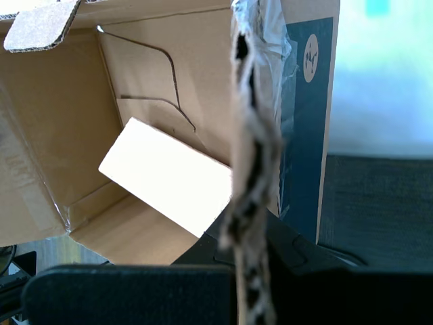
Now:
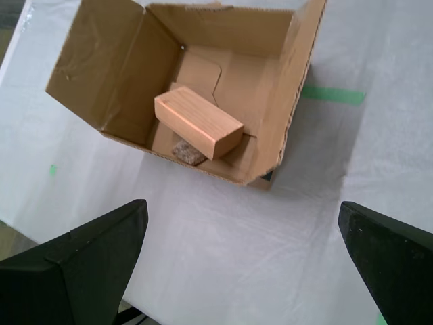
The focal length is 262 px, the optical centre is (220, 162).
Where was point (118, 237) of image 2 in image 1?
on the gripper
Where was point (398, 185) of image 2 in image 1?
out of view
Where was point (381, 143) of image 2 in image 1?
out of view
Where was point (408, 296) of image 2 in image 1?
on the gripper
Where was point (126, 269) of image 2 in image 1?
on the gripper
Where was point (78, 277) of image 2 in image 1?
on the gripper
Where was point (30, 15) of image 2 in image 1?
out of view
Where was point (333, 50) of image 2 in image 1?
out of view
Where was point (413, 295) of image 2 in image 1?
on the gripper
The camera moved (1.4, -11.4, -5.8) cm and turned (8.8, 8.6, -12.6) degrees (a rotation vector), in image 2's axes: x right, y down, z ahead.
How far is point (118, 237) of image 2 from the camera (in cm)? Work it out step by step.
Same point in image 1: it moves with the camera, so can't triangulate
Estimated depth ≈ 8.1 cm
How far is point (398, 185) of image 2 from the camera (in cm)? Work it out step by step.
Same point in image 1: out of view, so can't triangulate
Estimated depth ≈ 30.6 cm
